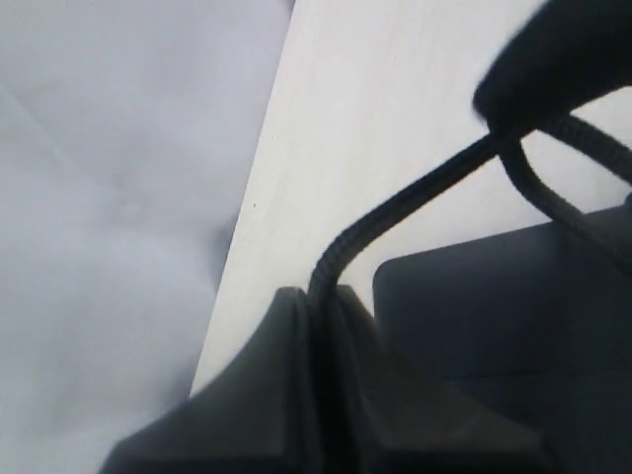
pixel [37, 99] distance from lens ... 0.340 m
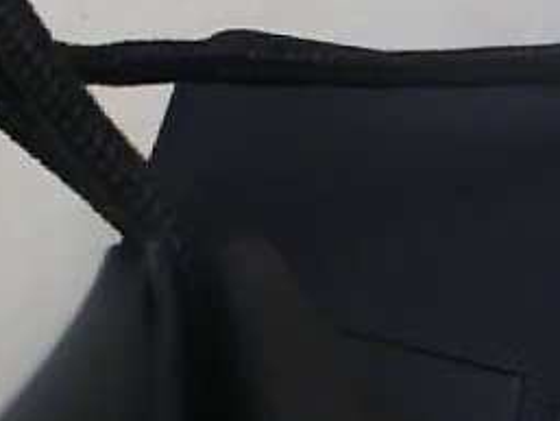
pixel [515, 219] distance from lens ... 0.203 m
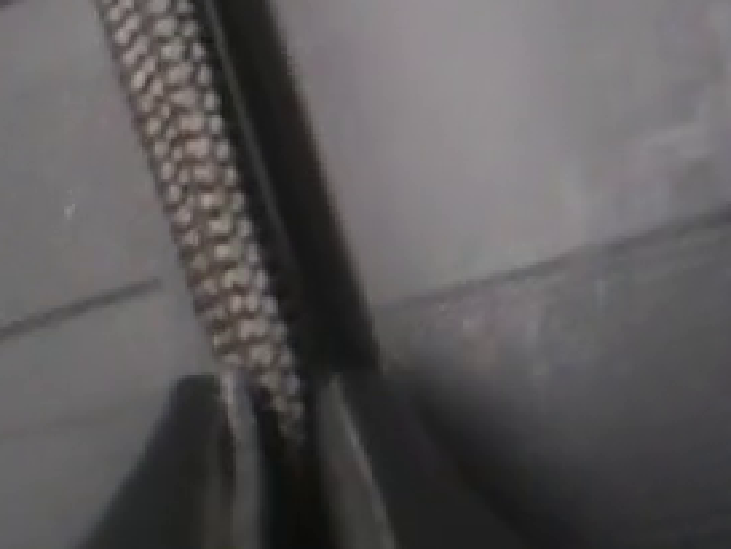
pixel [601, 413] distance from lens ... 0.123 m
